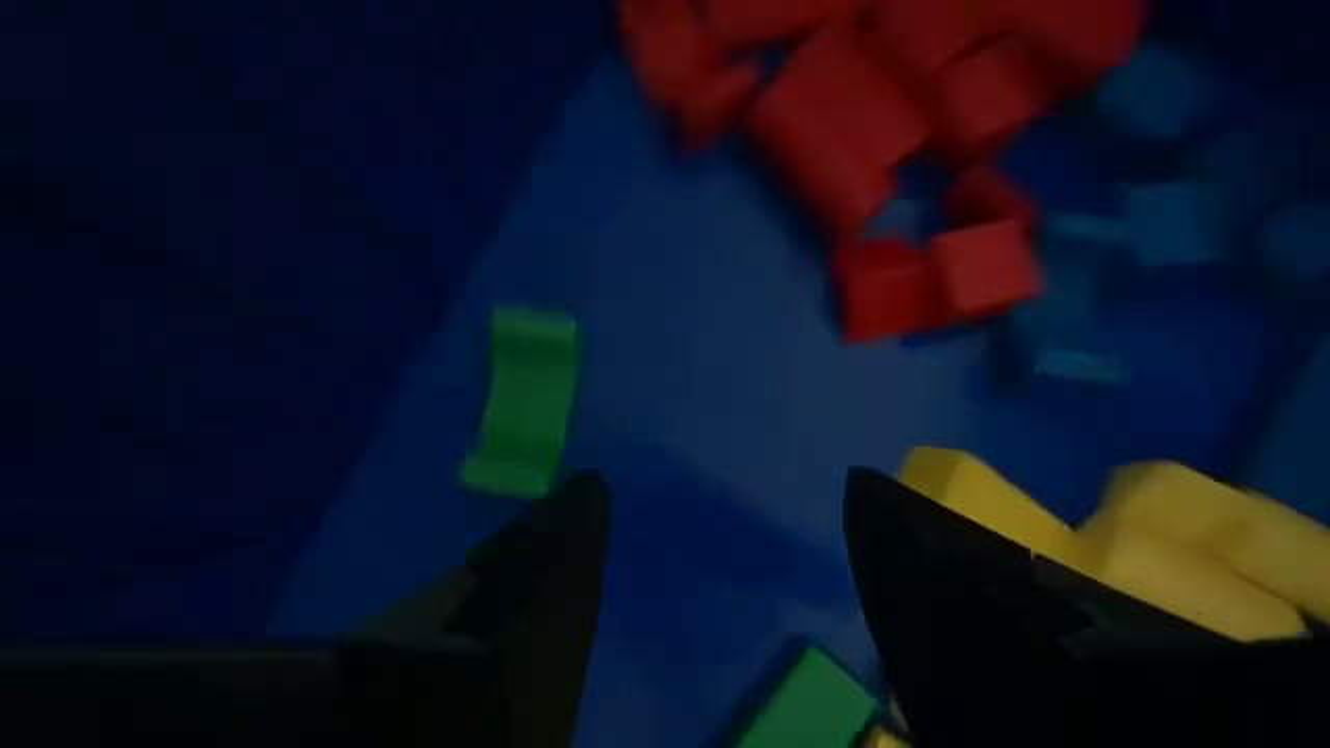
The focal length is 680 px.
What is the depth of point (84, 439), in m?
0.131
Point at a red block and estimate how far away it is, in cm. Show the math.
Location: (981, 256)
Opposite edges: (944, 281), (1031, 253)
Size in pixels = sqrt((1031 - 944)^2 + (281 - 253)^2) = 91 px
Actual size ≈ 3.4 cm
Distance from the camera = focal length * actual size / size in pixels = 680 * 3.4 / 91 = 25.4 cm
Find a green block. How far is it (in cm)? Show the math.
Location: (510, 468)
Opposite edges: (505, 495), (541, 312)
Size in pixels = sqrt((541 - 505)^2 + (495 - 312)^2) = 187 px
Actual size ≈ 6.8 cm
Distance from the camera = focal length * actual size / size in pixels = 680 * 6.8 / 187 = 24.7 cm
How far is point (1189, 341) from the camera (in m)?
0.261
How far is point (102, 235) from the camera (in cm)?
11.6
